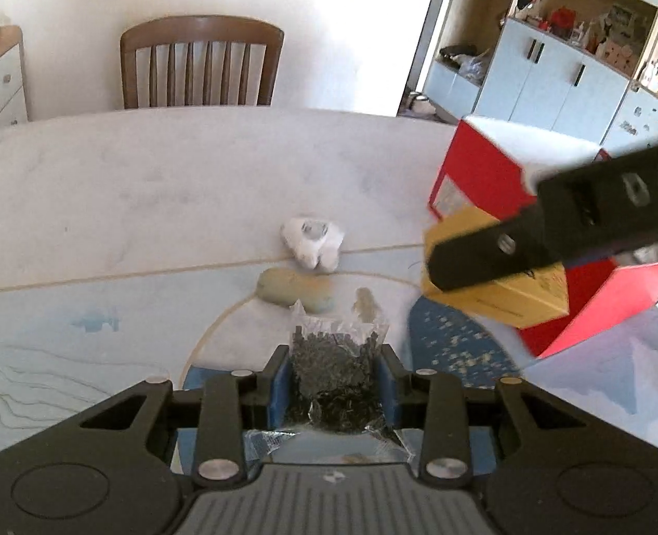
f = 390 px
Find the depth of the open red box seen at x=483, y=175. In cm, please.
Roughly 32.2 cm
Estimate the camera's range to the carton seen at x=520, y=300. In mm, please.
Roughly 153 mm
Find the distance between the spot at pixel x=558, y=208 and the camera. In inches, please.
Roughly 3.0 in
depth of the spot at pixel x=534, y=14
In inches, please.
Roughly 76.3 in
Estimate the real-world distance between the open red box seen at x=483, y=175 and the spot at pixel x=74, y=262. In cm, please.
Roughly 35.2 cm
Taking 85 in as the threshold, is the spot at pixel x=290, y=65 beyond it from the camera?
No
